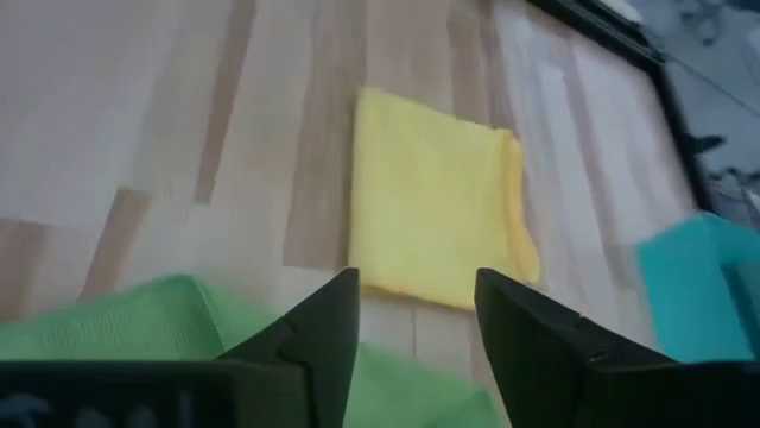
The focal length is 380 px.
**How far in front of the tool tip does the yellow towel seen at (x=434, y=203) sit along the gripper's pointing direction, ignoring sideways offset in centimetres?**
17.9 centimetres.

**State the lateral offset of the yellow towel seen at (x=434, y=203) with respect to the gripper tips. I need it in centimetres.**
2.9 centimetres right.

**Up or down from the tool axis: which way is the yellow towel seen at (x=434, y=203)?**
Down.

